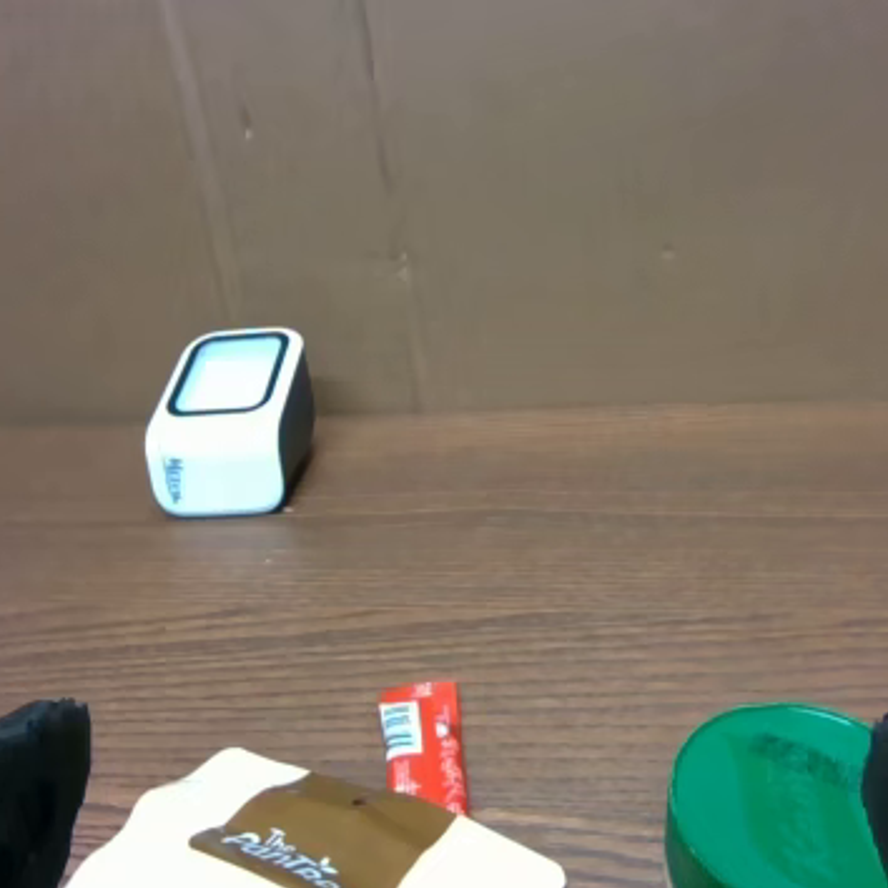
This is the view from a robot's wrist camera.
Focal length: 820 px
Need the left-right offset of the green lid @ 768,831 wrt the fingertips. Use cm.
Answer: 7 centimetres right
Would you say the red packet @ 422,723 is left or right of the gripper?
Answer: left
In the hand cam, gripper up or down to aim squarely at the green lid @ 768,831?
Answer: down
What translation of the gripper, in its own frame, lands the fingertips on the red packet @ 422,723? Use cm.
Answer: 2 centimetres left, 17 centimetres down, 19 centimetres forward
